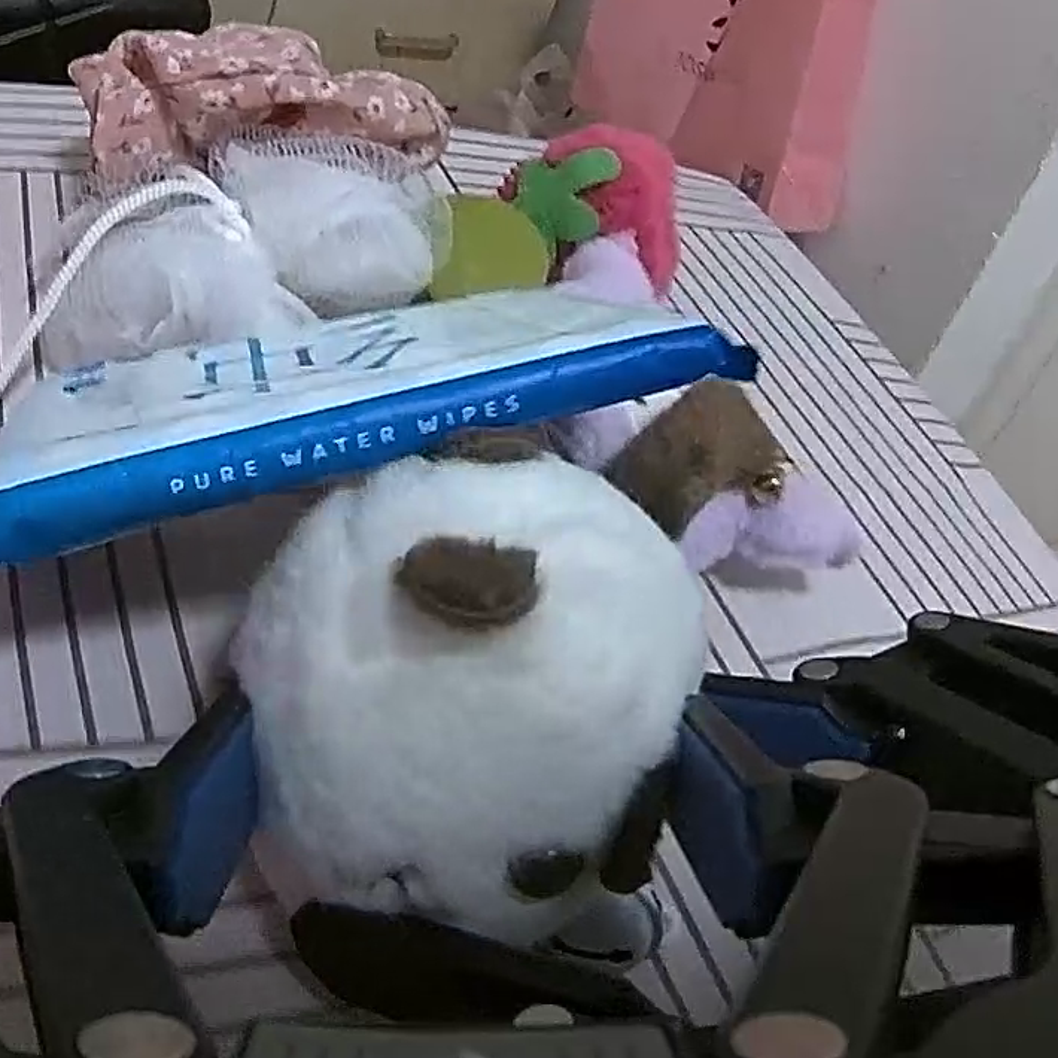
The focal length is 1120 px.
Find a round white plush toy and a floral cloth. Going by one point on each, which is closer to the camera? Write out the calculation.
Round white plush toy: pixel (467, 672), depth ~ 13.0 cm
Floral cloth: pixel (265, 87), depth ~ 24.0 cm
Comparison: 13.0 < 24.0
Closer: round white plush toy
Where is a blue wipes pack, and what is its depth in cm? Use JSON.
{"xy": [352, 420], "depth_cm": 15.5}
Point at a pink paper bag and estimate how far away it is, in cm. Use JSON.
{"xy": [742, 33], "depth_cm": 87.8}
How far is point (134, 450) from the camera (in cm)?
15.1
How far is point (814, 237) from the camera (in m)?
0.92
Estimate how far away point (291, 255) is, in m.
0.24
